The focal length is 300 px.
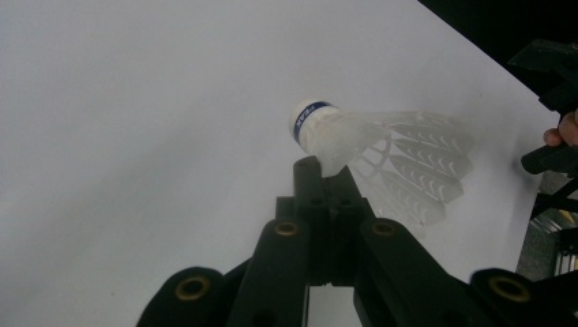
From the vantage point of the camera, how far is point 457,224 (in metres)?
0.283

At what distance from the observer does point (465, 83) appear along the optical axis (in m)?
0.372

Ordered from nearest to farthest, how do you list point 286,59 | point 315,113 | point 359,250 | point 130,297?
point 359,250
point 315,113
point 130,297
point 286,59

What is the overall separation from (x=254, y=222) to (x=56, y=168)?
0.142 meters

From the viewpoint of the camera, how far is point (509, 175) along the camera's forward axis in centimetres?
32.9

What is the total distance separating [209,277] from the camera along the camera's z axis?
0.197ft

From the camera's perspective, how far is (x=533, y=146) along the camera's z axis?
360 mm

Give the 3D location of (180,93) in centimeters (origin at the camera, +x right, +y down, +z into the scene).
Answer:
(-9.3, -6.0, 25.3)

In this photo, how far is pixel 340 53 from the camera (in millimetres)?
331

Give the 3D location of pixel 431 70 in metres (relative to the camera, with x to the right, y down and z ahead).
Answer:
(0.176, -0.116, 0.364)

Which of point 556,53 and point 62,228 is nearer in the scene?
point 62,228

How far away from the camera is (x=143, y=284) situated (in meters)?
0.191

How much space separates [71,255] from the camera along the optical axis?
18.5cm

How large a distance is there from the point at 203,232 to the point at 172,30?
0.628 feet

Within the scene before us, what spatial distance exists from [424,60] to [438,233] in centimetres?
21.9

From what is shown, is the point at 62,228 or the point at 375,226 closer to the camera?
the point at 375,226

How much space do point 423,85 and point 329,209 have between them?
32.3 cm
